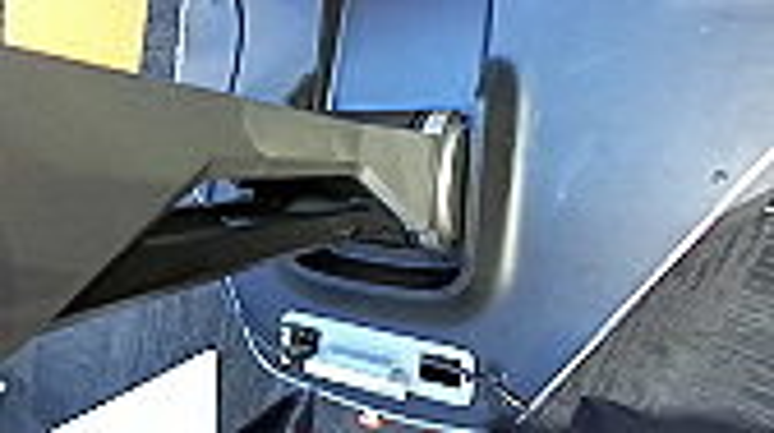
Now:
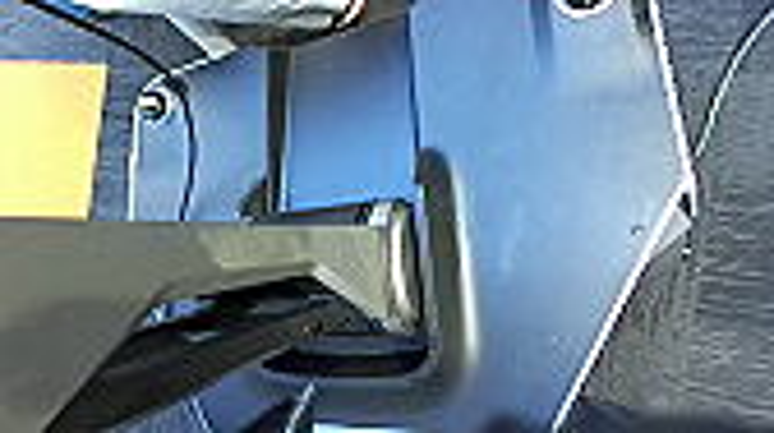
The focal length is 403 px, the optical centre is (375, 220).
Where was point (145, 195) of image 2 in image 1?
[191, 75]
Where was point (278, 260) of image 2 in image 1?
[324, 154]
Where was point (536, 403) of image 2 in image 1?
[562, 335]
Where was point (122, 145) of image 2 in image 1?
[170, 25]
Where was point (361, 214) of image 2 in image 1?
[416, 120]
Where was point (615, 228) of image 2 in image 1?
[695, 172]
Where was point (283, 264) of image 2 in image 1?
[329, 160]
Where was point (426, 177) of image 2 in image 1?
[490, 90]
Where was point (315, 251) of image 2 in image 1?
[363, 151]
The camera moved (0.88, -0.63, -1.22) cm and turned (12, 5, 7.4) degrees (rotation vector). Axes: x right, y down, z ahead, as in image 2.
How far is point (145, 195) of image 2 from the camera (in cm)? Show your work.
Same point in image 1: (191, 75)
Lens distortion: small
With the camera's turn undone = (191, 75) rotated by (-12, -5, -7.4) degrees = (144, 187)
Disparity in y = 187 - 195 = -8 px, too small to triangulate
Depth by eye ≈ 55.2 cm
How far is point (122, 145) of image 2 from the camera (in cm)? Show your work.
Same point in image 1: (170, 25)
Lens distortion: small
With the camera's turn undone = (170, 25) rotated by (-12, -5, -7.4) degrees = (122, 143)
Disparity in y = 143 - 145 = -2 px, too small to triangulate
Depth by eye ≈ 97.0 cm
